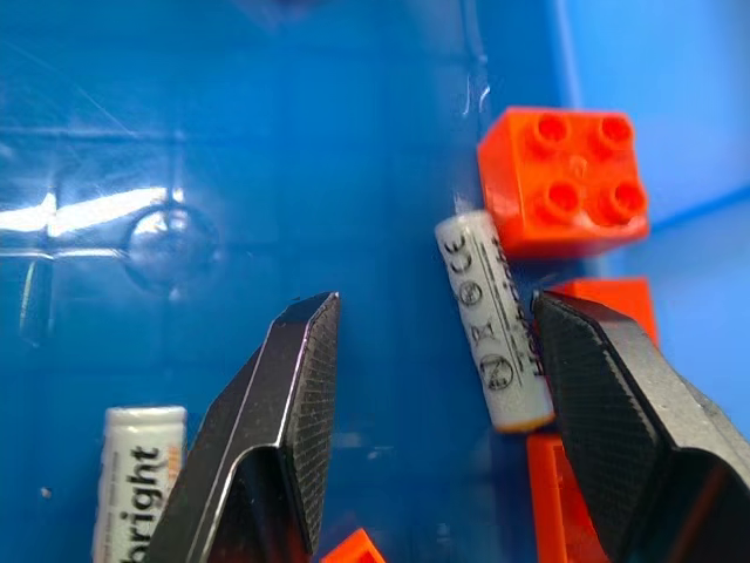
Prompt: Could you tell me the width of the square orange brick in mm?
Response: ~35 millimeters

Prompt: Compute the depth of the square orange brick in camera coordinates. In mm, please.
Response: ~99 millimeters

